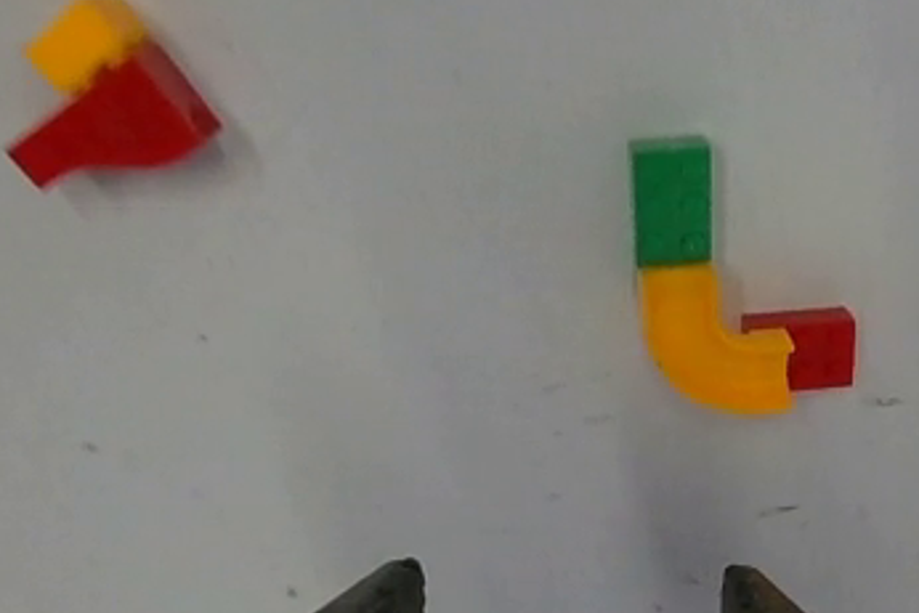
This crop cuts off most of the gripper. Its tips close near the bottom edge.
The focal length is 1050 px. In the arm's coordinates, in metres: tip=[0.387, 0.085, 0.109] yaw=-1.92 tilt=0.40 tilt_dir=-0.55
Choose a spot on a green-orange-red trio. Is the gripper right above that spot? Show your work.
Green-orange-red trio: pixel (691, 351)
Where the gripper would land: (550, 342)
Gap right in the picture ≈ 0.029 m
Gap up in the picture ≈ 0.003 m
Picture right, in the arm's axes = (cos(yaw), sin(yaw)) = (cos(-1.92), sin(-1.92)) = (-0.342, -0.940)
Picture up, in the arm's axes = (-sin(yaw), cos(yaw)) = (0.940, -0.342)
Move = gap right × picture right + gap up × picture up = 0.029 × (-0.342, -0.940) + 0.003 × (0.940, -0.342) = (-0.007, -0.028) m
Goal = tip + move = (0.387, 0.085) + (-0.007, -0.028) = (0.380, 0.057) m
Length of the move = √((-0.007)² + (-0.028)²) = 0.029 m
Lined up (within 0.02 m)? 0.029 ≥ 0.02, so no
